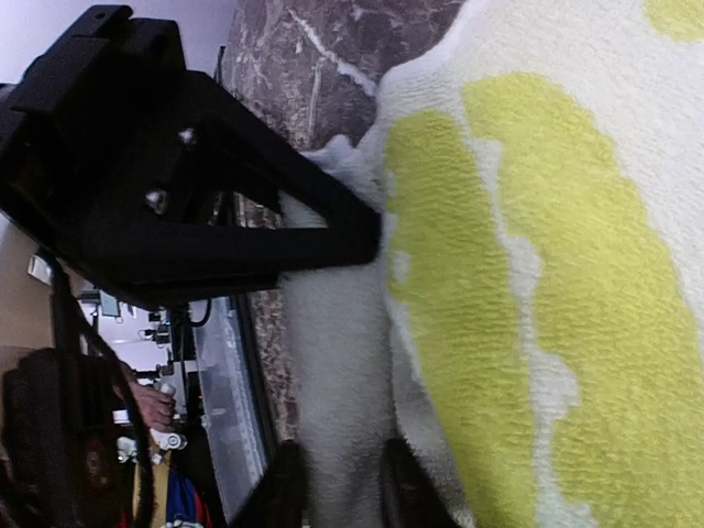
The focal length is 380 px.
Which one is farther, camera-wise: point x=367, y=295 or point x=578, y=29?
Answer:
In this photo, of point x=367, y=295 and point x=578, y=29, the more distant one is point x=367, y=295.
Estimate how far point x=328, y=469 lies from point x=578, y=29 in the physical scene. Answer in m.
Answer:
The Euclidean distance from point x=578, y=29 to point x=328, y=469 measures 0.116 m.
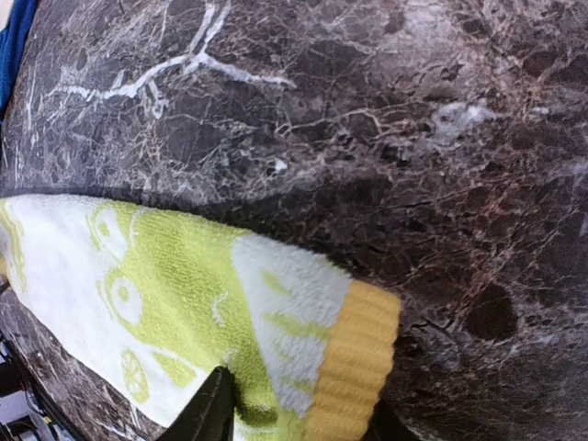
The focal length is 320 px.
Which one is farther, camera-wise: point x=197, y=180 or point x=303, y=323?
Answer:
In this photo, of point x=197, y=180 and point x=303, y=323, the more distant one is point x=197, y=180.
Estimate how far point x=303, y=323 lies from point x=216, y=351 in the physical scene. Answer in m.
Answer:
The Euclidean distance from point x=216, y=351 to point x=303, y=323 measures 0.039 m.
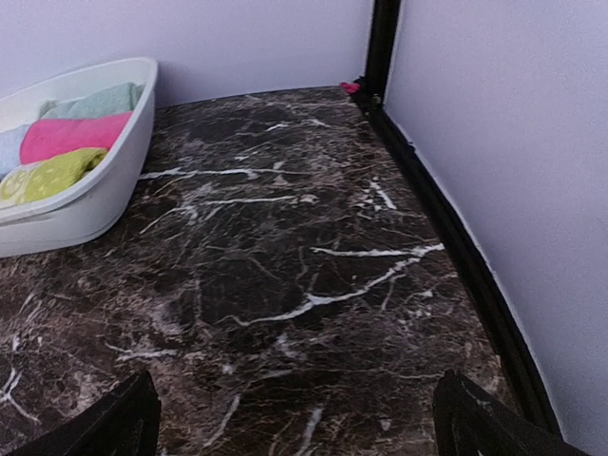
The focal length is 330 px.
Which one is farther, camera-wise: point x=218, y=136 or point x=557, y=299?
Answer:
In this photo, of point x=218, y=136 and point x=557, y=299, the more distant one is point x=218, y=136.
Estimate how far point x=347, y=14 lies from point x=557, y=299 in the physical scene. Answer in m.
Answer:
The Euclidean distance from point x=557, y=299 to point x=347, y=14 measures 0.434 m.
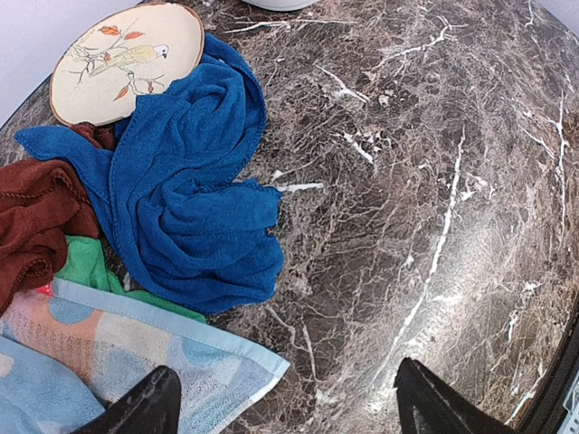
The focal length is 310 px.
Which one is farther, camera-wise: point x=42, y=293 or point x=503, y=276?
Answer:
In this photo, of point x=42, y=293 and point x=503, y=276, the more distant one is point x=503, y=276.
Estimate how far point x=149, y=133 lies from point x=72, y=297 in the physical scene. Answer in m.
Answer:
The Euclidean distance from point x=72, y=297 to point x=149, y=133 measures 0.151 m.
